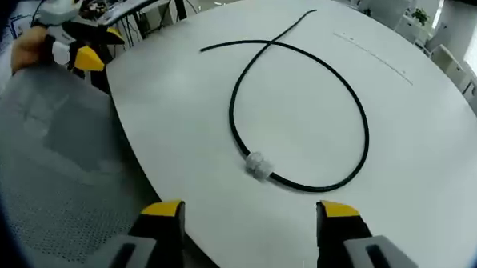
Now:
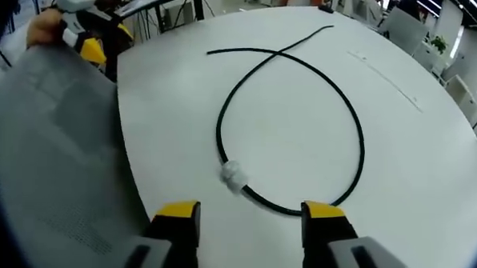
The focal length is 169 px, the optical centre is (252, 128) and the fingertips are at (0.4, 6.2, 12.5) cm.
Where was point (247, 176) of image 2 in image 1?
[272, 164]
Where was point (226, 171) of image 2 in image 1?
[250, 163]
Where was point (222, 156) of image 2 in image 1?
[242, 149]
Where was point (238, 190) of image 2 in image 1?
[265, 177]
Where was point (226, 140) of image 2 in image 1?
[243, 133]
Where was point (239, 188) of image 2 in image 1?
[266, 176]
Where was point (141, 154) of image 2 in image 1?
[152, 161]
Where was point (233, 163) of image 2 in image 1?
[256, 154]
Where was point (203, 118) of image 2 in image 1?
[213, 115]
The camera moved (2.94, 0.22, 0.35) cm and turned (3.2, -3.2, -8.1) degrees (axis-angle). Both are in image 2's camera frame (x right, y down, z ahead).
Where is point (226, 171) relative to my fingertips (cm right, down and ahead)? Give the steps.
Same point in image 1: (250, 163)
Lens distortion: small
With the camera's turn undone = (250, 163) rotated by (-3.2, 3.2, 8.1) degrees = (254, 173)
Parallax in x = 254 - 226 = 28 px
Pixels from centre = 254 - 252 = 2 px
Depth = (focal length × move right - pixels from centre × move ahead) / parallax = (169 × 2.94 - 2 × 0.35) / 28 = (496.86 - 0.7) / 28 = 496.16 / 28 = 17.7 cm
Right of the camera ≈ -2.9 cm
Down from the camera ≈ 4.6 cm
From the fingertips = (right, down, depth) - fingertips = (-2.9, 4.6, 17.7) - (0.4, 6.2, 12.5) = (-3.3, -1.6, 5.2) cm
Between the fingers? no
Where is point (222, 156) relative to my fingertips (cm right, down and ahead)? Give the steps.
Same point in image 1: (242, 149)
Lens distortion: small
With the camera's turn undone = (242, 149) rotated by (-3.2, 3.2, 8.1) degrees = (248, 158)
Parallax in x = 248 - 222 = 26 px
Pixels from centre = 248 - 252 = -4 px
Depth = (focal length × move right - pixels from centre × move ahead) / parallax = (169 × 2.94 - (-4) × 0.35) / 26 = (496.86 - (-1.4)) / 26 = 498.26 / 26 = 19.2 cm
Right of the camera = (x - centre x) × depth / focal length = (222 - 252) × 19.2 / 169 = -3.4 cm
Down from the camera = (y - centre y) × depth / focal length = (156 - 128) × 19.2 / 169 = 3.2 cm
From the fingertips = (right, down, depth) - fingertips = (-3.4, 3.2, 19.2) - (0.4, 6.2, 12.5) = (-3.8, -3.0, 6.7) cm
Between the fingers? no
